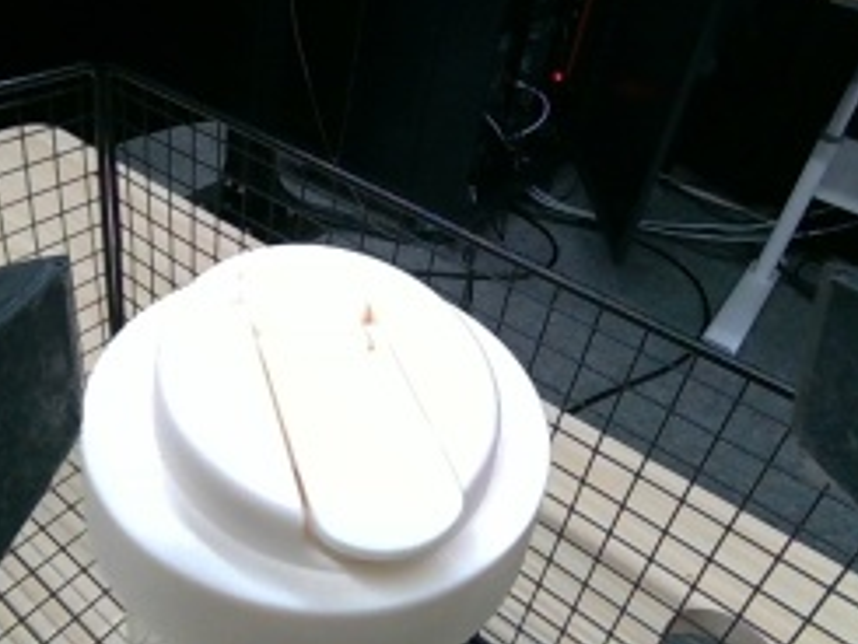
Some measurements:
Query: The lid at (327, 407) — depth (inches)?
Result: The lid at (327, 407) sits about 4.9 inches away.
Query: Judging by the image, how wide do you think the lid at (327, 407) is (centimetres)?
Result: It measures about 5.9 centimetres.
